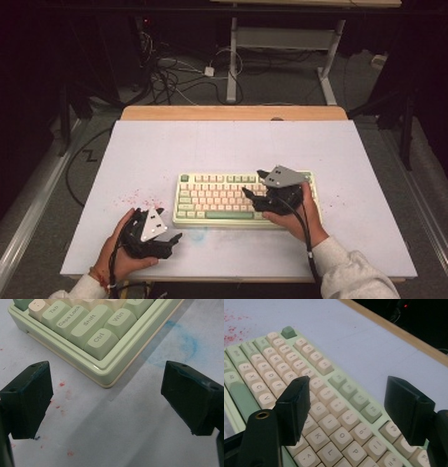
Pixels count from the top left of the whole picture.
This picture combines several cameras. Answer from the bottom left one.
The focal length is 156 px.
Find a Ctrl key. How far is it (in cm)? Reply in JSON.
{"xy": [101, 340], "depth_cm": 11.4}
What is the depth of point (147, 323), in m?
0.12
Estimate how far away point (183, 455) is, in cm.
9.5
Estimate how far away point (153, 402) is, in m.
0.11
